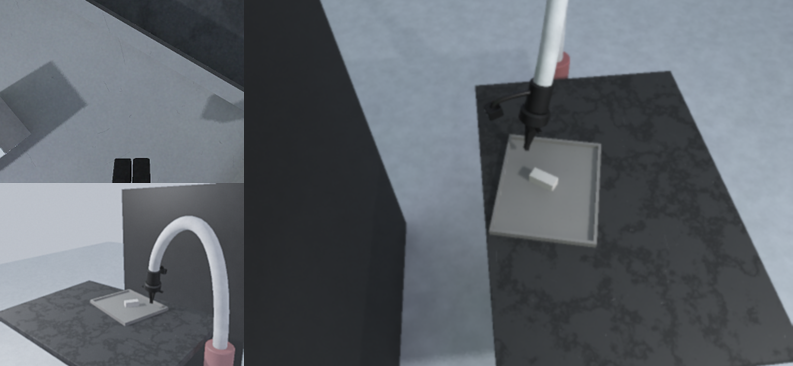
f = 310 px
* **pixel (3, 48) or pixel (201, 17) in front:** Pixel (201, 17).
* **further back: pixel (217, 13) or the tray at (48, 66):** The tray at (48, 66).
* **estimated depth of pixel (33, 31):** 16 cm.
* **line length pixel (217, 13) to the tray at (48, 66):** 9 cm.
* **range pixel (33, 31) to pixel (130, 92):** 6 cm.
